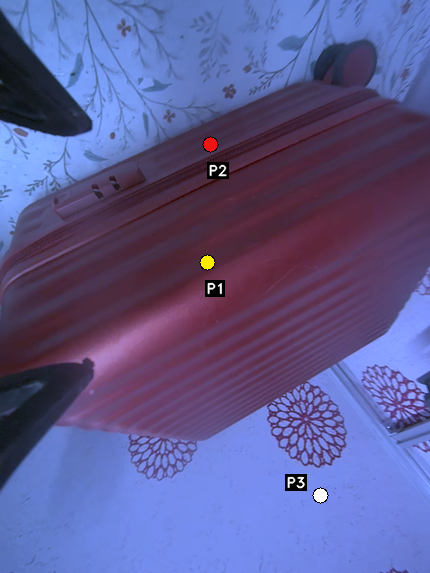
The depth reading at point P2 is 0.218 m.
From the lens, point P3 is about 0.645 m away.
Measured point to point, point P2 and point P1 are 0.144 m apart.
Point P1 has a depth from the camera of 0.143 m.
